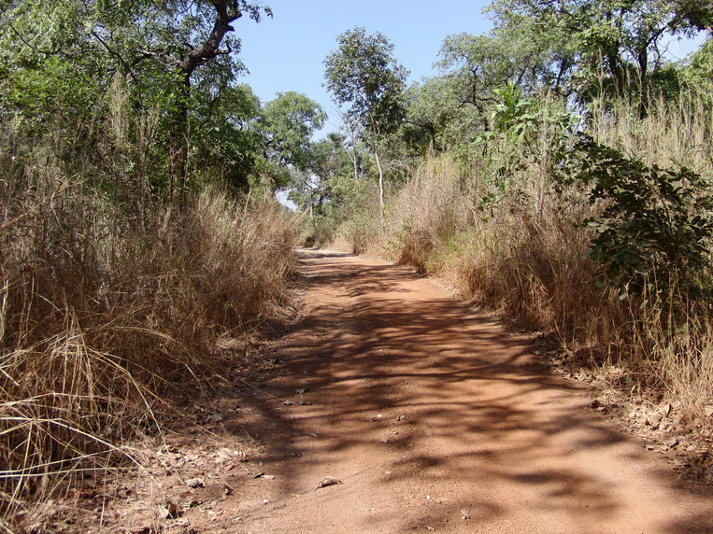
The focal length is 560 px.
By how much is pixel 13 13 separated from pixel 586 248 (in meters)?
11.3

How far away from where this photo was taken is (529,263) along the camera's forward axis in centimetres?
646

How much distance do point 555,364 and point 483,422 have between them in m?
1.45

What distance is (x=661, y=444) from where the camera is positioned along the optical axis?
3594 millimetres

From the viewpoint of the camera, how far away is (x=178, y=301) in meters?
5.27

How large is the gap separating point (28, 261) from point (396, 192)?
1484 cm

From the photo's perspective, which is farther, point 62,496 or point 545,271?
point 545,271

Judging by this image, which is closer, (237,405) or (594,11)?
(237,405)

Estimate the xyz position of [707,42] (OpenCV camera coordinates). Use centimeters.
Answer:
(791, -506, 1255)

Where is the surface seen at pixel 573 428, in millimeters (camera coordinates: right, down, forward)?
(1531, 1138, 3923)

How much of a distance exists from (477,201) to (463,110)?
14405mm

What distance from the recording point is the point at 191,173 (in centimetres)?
804

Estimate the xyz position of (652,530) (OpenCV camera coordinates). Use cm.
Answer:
(145, 129, 271)

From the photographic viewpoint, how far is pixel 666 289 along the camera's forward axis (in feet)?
14.7

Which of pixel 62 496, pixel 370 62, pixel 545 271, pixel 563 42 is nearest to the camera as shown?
pixel 62 496

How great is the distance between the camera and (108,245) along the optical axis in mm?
4796

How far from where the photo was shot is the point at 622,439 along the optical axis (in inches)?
147

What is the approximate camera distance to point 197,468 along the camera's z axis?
3.54 metres

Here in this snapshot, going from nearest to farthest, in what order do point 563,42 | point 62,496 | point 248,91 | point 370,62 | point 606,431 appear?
point 62,496
point 606,431
point 563,42
point 370,62
point 248,91

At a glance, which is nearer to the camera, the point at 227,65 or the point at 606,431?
the point at 606,431

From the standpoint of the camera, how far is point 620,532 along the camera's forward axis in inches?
107

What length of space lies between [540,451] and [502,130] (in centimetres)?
457

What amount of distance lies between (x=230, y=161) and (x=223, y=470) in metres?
9.81
